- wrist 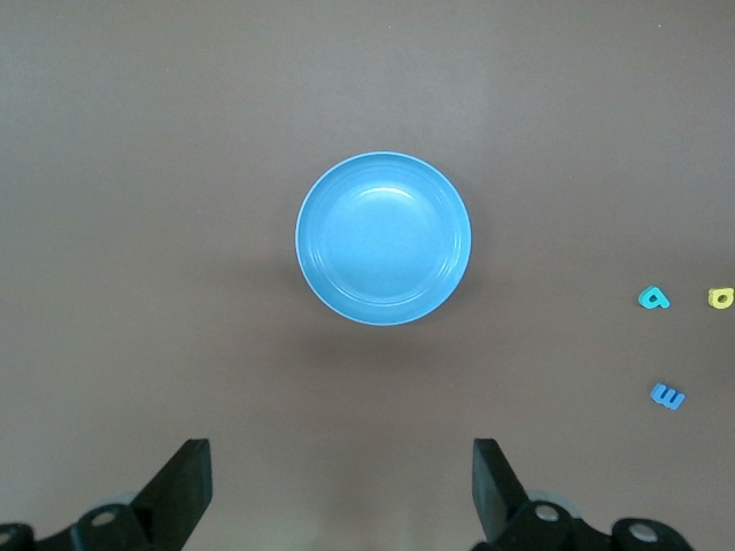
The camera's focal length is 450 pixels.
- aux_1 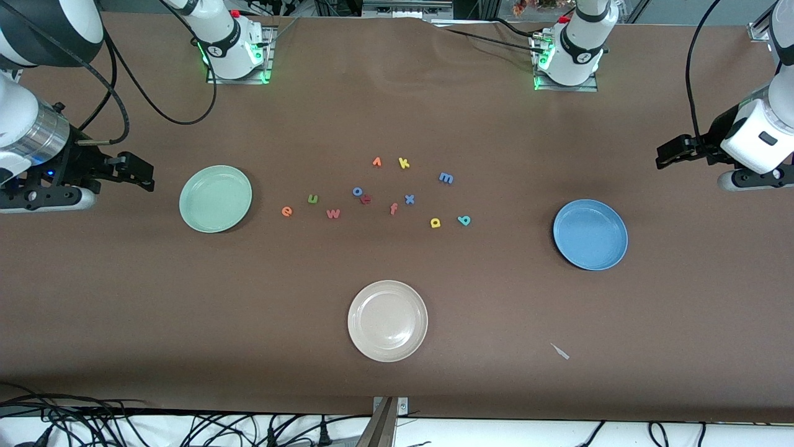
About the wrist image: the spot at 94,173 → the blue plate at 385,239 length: 34.7 cm.
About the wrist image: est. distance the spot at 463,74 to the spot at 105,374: 57.0 cm.
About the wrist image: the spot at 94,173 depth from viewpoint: 51.5 cm.
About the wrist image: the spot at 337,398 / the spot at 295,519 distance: 19.4 cm.
